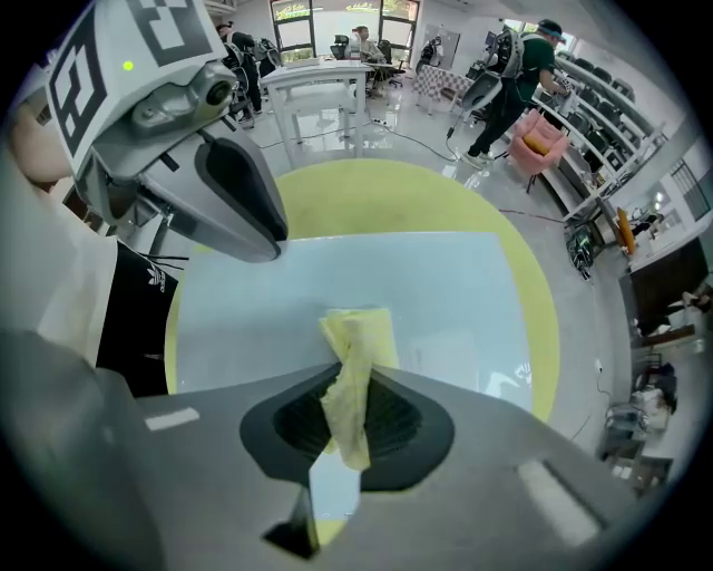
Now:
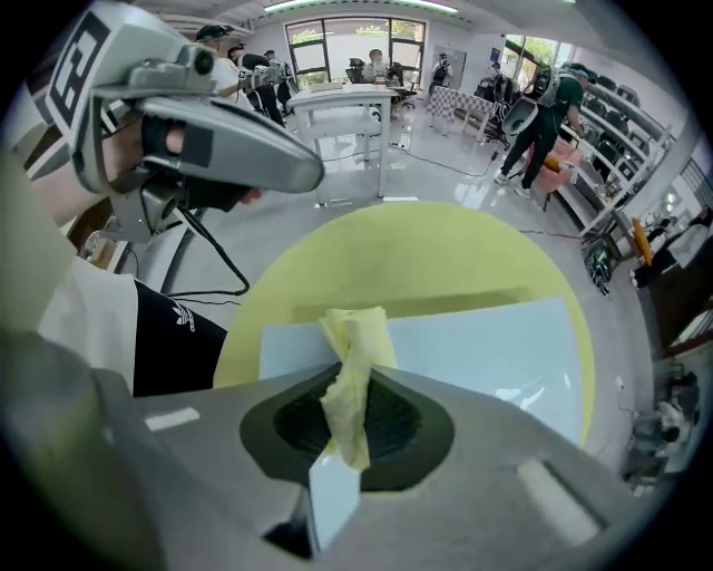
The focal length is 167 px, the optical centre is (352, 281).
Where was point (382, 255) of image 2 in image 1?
[308, 205]
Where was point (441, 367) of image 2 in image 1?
[313, 281]
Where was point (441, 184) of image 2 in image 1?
[424, 163]
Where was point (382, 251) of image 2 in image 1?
[309, 202]
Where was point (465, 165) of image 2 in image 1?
[451, 145]
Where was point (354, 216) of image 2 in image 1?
[291, 176]
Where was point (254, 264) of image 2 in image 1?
hidden
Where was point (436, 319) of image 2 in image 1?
[317, 240]
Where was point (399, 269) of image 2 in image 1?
[321, 216]
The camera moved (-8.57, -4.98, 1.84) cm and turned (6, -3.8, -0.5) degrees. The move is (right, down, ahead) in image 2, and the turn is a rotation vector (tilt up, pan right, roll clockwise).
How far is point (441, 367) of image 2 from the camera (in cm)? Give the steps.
Same point in image 1: (313, 281)
Lens distortion: too large to triangulate
Estimated depth ≈ 10.6 cm
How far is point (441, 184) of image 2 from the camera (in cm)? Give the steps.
Same point in image 1: (424, 163)
Lens distortion: too large to triangulate
Estimated depth ≈ 139.5 cm
